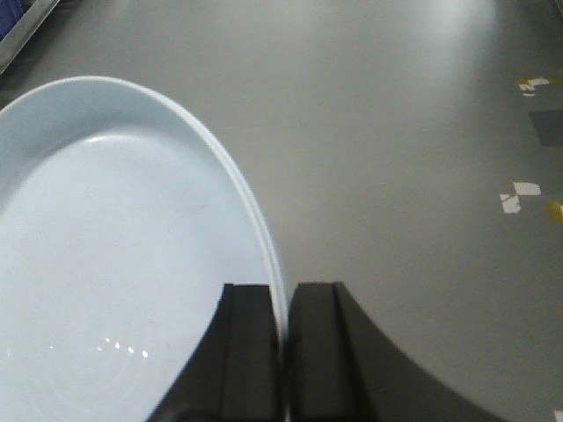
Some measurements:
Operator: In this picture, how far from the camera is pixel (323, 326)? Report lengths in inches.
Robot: 3.8
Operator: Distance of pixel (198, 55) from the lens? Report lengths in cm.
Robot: 228.0
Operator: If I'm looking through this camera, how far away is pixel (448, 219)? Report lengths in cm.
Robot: 130.0
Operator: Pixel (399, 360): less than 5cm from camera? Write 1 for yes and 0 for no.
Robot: 0
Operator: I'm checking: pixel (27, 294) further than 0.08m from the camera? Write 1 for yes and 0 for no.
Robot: 1
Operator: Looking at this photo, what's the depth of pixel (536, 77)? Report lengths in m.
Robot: 1.644
